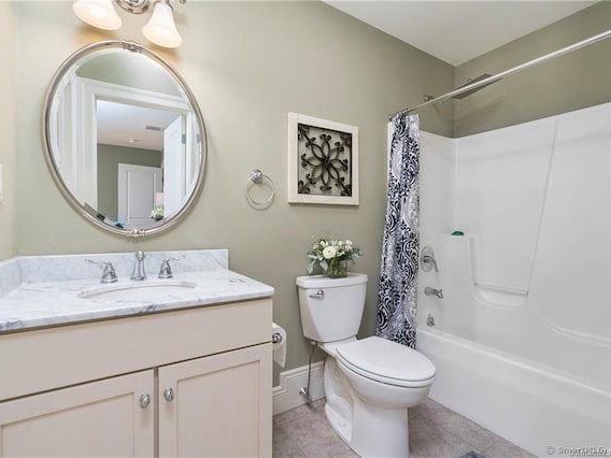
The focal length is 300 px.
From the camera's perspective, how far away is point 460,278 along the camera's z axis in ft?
7.36

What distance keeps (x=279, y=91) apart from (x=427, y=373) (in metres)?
1.60

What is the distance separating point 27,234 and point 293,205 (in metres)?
1.15

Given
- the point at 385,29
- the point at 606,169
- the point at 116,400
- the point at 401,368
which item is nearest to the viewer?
the point at 116,400

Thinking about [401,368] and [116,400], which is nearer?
[116,400]

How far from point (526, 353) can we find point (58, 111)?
285cm

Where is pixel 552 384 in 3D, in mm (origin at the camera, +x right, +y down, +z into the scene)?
(1110, 698, 1305)

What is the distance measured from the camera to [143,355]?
879mm

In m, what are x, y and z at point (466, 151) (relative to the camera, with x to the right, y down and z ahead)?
(1.33, -0.64, 2.42)

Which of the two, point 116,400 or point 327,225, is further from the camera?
point 327,225

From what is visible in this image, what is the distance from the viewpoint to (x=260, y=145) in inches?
64.4

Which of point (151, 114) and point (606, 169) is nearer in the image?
point (151, 114)

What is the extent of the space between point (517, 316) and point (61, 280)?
2.57 meters

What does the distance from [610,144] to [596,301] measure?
931mm

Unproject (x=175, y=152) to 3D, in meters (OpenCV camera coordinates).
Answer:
(-0.62, -0.37, 1.45)

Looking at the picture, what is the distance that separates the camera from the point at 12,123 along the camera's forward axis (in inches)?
44.5

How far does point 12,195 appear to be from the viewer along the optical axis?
1.12 meters

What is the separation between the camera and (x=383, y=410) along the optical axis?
1339 millimetres

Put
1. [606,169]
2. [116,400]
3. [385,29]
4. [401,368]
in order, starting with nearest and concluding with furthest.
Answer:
1. [116,400]
2. [401,368]
3. [606,169]
4. [385,29]

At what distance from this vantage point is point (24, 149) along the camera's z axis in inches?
46.2

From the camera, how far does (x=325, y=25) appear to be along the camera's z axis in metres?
1.86

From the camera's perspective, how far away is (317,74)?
71.8 inches

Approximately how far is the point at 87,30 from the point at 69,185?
642mm
